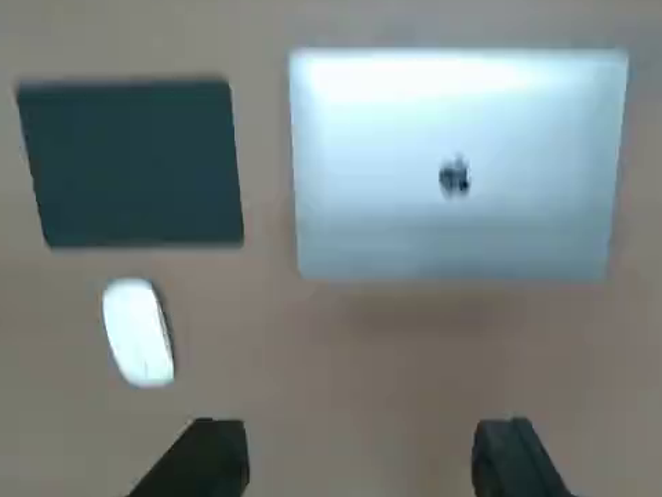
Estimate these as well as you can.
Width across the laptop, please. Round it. about 0.21 m
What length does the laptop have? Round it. about 0.30 m
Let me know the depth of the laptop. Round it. about 0.50 m
